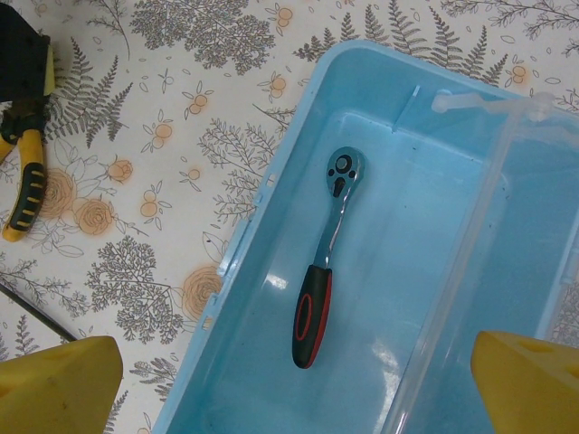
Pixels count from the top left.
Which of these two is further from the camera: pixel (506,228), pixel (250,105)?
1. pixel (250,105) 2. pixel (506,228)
1
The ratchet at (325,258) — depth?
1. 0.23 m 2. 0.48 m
1
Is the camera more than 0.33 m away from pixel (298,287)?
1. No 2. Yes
1
